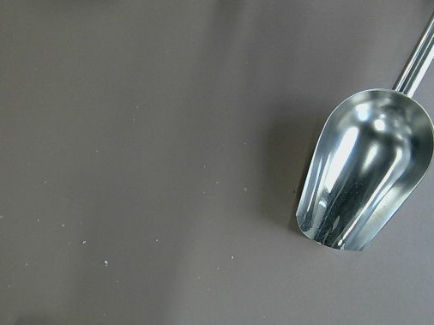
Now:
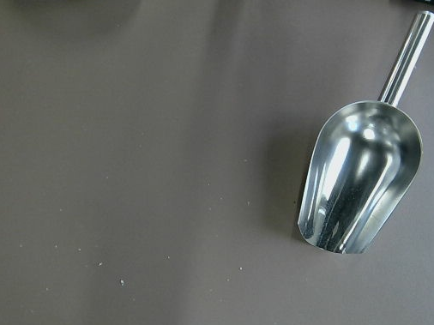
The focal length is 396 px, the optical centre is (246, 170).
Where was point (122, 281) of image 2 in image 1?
[106, 262]
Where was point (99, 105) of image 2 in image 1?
[92, 74]
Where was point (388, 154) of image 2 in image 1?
[398, 148]
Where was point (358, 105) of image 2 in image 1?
[371, 93]
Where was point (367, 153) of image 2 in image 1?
[375, 146]
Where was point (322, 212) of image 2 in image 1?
[323, 204]
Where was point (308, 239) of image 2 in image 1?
[305, 232]
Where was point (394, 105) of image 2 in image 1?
[409, 95]
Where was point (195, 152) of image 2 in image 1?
[192, 131]
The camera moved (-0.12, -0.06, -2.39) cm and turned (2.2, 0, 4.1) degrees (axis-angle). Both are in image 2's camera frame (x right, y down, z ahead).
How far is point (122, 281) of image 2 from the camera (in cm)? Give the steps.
Same point in image 1: (106, 262)
Lens distortion: small
Corrected for the turn = (106, 262) rotated by (-2.2, 0, -4.1) degrees = (112, 288)
Disparity in x = 112 - 122 = -10 px
Pixels from centre = 112 - 246 = -134 px
Depth = (focal length · move right - pixels from centre · move ahead) / disparity = (396 · (-0.12) - (-134) · (-2.39)) / (-10) = (-47.52 - 320.26) / (-10) = -367.78 / (-10) = 36.8 cm
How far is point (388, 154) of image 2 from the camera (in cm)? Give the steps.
Same point in image 1: (398, 148)
Lens distortion: small
Corrected for the turn = (398, 148) rotated by (-2.2, 0, -4.1) degrees = (396, 152)
Disparity in x = 396 - 388 = 8 px, too small to triangulate
Depth ≈ 37.1 cm
